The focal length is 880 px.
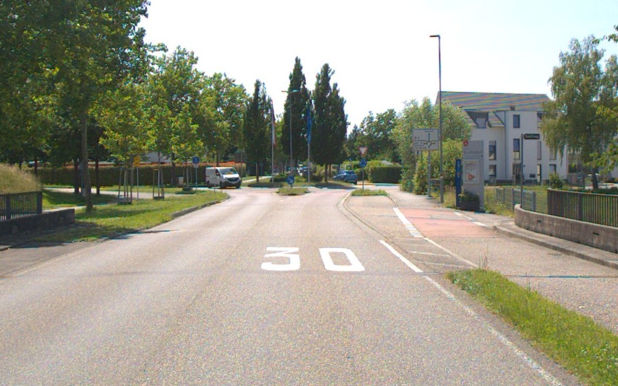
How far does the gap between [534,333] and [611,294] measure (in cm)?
354

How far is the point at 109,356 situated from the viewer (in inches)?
285

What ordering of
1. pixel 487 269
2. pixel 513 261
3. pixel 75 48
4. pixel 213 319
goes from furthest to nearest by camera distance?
1. pixel 75 48
2. pixel 513 261
3. pixel 487 269
4. pixel 213 319

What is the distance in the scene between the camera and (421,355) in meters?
7.32

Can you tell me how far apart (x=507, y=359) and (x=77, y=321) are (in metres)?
4.31

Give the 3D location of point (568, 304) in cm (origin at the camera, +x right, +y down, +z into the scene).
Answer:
(298, 122, 1013)

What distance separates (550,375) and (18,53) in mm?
20406

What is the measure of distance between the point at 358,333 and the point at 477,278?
3998 mm

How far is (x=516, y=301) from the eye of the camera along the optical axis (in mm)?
9537

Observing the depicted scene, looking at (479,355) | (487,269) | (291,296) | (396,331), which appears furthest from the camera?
(487,269)

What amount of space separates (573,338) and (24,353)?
4.67 m

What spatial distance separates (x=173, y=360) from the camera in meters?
7.10

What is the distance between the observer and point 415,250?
16749 millimetres

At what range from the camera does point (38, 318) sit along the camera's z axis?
921cm

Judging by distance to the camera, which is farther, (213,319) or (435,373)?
(213,319)

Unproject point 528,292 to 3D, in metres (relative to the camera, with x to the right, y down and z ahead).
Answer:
(2.64, 1.14, 10.57)

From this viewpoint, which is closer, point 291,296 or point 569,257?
point 291,296

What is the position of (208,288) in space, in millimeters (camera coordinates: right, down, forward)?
(-1251, 1137, 11098)

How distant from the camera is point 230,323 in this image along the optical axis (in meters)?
8.64

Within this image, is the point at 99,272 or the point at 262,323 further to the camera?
the point at 99,272

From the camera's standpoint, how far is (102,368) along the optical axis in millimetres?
6769

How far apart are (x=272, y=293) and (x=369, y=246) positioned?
697cm

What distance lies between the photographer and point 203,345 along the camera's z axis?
25.1 ft
